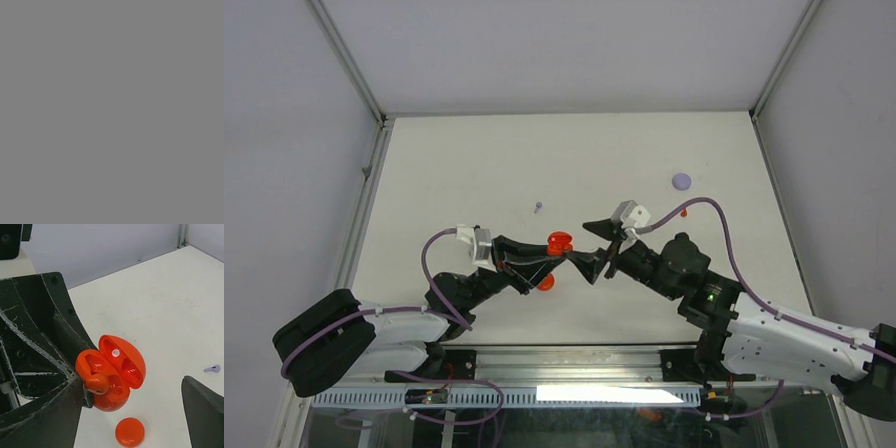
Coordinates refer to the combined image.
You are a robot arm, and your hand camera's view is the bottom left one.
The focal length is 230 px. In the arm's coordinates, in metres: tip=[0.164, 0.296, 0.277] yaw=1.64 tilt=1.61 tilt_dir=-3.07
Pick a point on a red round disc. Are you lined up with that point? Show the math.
Red round disc: pixel (129, 432)
Spot straight below the gripper: (134, 393)
Offset right in the image ≈ -0.021 m
Offset up in the image ≈ 0.069 m (measured parallel to the ground, though from here the point appears below the landing spot)
Image right, in the arm's axes = (cos(yaw), sin(yaw)) = (cos(1.64), sin(1.64)) = (-0.069, 0.998)
Image up, in the arm's axes = (-sin(yaw), cos(yaw)) = (-0.998, -0.069)
Move = offset right × image right + offset up × image up = -0.021 × (-0.069, 0.998) + 0.069 × (-0.998, -0.069) = (-0.067, -0.026) m
Target = tip + move = (0.164, 0.296) + (-0.067, -0.026) = (0.097, 0.270) m
Distance to move = √((-0.067)² + (-0.026)²) = 0.072 m
Lined up (within 0.02 m)? 0.072 ≥ 0.02, so no
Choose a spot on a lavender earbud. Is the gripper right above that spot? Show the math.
Lavender earbud: pixel (212, 368)
Spot straight below the gripper: (134, 393)
Offset right in the image ≈ 0.144 m
Offset up in the image ≈ 0.202 m
Image right, in the arm's axes = (cos(yaw), sin(yaw)) = (cos(1.64), sin(1.64)) = (-0.069, 0.998)
Image up, in the arm's axes = (-sin(yaw), cos(yaw)) = (-0.998, -0.069)
Move = offset right × image right + offset up × image up = 0.144 × (-0.069, 0.998) + 0.202 × (-0.998, -0.069) = (-0.212, 0.130) m
Target = tip + move = (0.164, 0.296) + (-0.212, 0.130) = (-0.048, 0.426) m
Distance to move = √((-0.212)² + 0.130²) = 0.249 m
Lined up (within 0.02 m)? 0.249 ≥ 0.02, so no
